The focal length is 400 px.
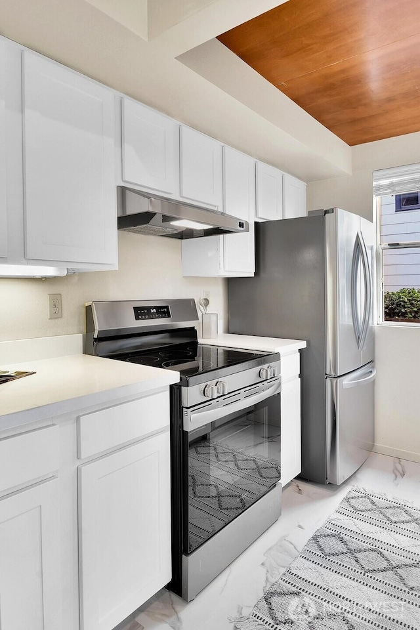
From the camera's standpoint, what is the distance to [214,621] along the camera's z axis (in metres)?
1.51

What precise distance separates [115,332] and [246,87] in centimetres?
140

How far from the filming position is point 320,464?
2.52 m

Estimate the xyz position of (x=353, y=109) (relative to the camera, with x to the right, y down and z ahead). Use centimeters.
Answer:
(95, -135, 266)

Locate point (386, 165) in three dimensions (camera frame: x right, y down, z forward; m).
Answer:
(1.35, -1.15, 3.09)

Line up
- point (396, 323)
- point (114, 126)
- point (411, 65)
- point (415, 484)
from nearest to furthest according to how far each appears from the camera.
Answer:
point (114, 126) < point (411, 65) < point (415, 484) < point (396, 323)

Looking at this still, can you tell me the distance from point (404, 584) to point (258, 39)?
2.53 metres

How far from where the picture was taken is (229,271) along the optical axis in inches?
100.0

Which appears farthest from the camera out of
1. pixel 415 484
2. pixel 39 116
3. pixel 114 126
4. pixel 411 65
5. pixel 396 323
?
pixel 396 323

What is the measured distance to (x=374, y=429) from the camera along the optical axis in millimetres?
3121

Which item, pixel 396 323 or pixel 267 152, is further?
pixel 396 323

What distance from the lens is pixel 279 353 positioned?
2.21m

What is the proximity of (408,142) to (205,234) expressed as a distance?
1799mm

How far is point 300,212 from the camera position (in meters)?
3.26

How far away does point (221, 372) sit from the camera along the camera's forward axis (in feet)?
5.74

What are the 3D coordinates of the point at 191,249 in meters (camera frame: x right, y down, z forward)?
(-0.12, -0.42, 2.56)

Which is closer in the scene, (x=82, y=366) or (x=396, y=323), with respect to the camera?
(x=82, y=366)

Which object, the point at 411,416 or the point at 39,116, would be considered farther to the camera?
the point at 411,416

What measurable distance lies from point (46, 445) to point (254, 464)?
1157mm

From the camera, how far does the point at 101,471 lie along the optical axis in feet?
4.31

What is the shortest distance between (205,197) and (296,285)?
82cm

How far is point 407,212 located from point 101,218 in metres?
2.41

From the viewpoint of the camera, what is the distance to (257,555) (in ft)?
6.19
